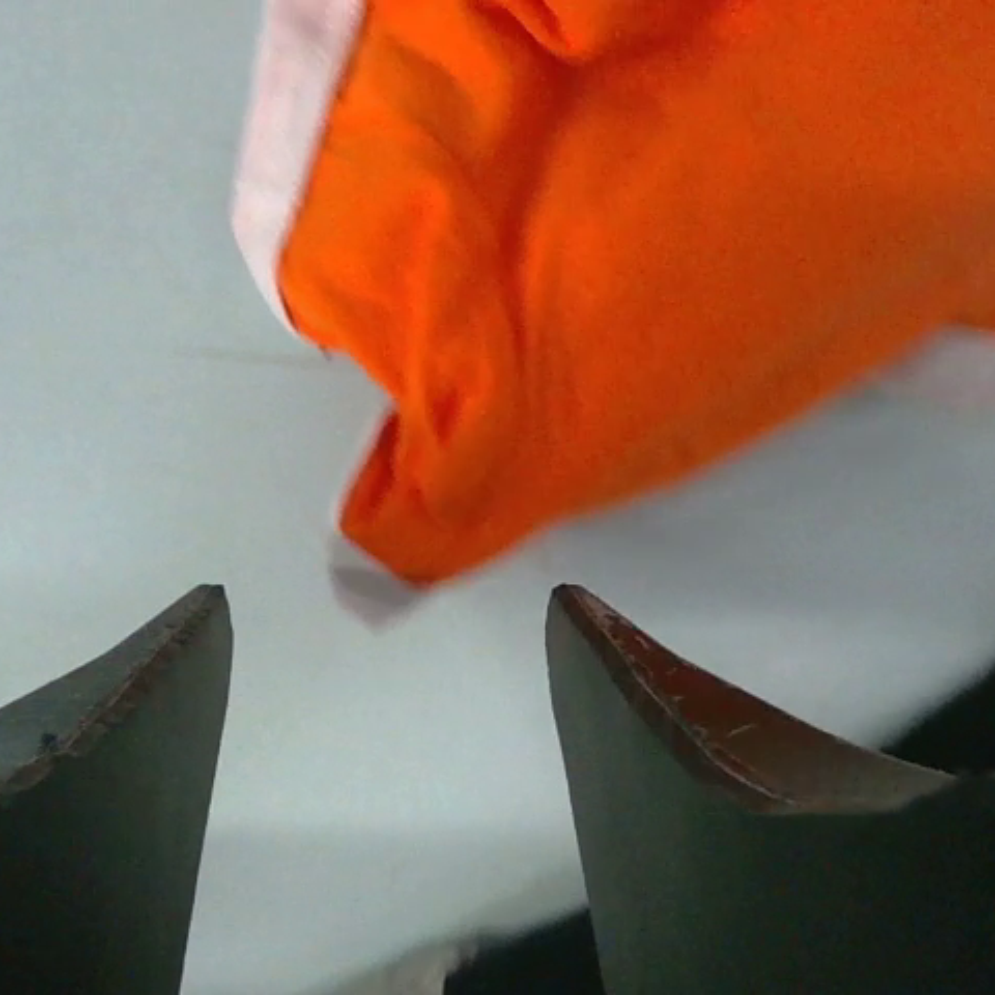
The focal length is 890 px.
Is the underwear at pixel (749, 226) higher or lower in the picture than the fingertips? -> The underwear at pixel (749, 226) is higher in the picture.
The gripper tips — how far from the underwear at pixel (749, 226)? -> The underwear is 84 mm away.
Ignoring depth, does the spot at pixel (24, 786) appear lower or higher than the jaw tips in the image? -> In the image, the spot at pixel (24, 786) appears lower than the jaw tips.
